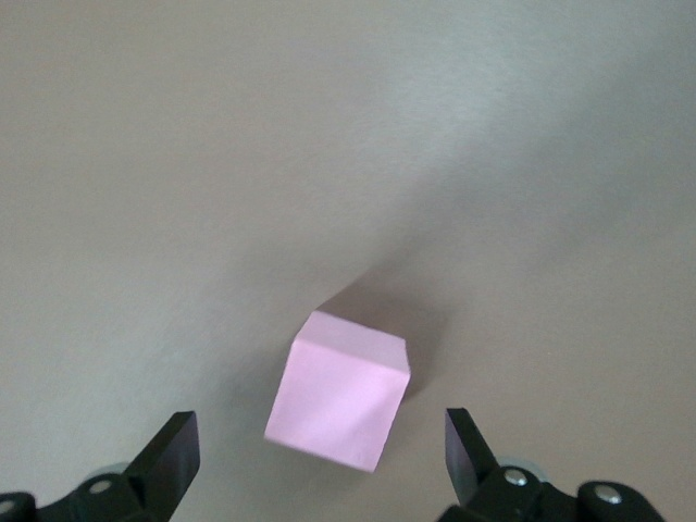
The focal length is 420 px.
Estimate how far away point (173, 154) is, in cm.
26.6
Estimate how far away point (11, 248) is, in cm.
28.3
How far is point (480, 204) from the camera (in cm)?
25.7
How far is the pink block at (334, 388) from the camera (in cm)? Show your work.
Real size ~ 6.1 cm
Edge pixels: (284, 372), (396, 409)
Apparent size = sqrt((396 - 284)**2 + (409 - 372)**2) = 118 px
Distance = focal length * real size / apparent size = 420 * 6.1 / 118 = 21.7 cm
